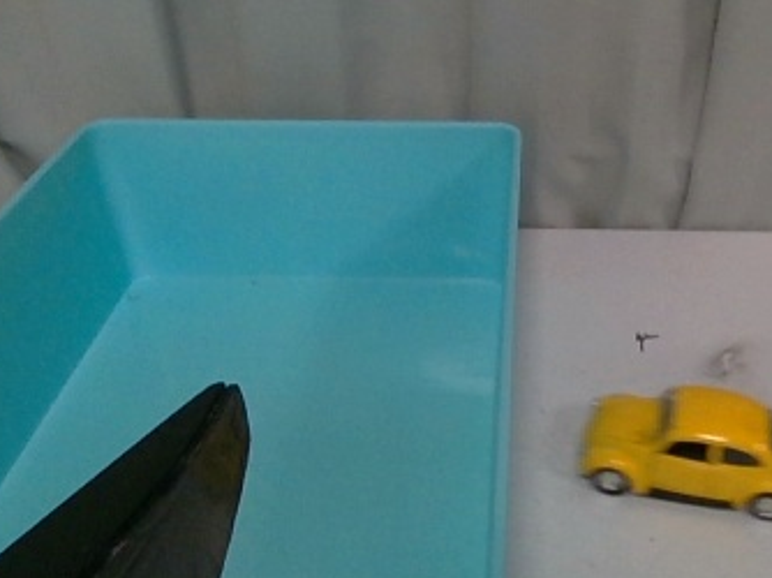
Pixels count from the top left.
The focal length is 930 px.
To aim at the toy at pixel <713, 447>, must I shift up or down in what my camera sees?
down
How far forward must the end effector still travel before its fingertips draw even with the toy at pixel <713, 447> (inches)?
8.6 inches
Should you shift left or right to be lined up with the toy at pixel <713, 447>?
right
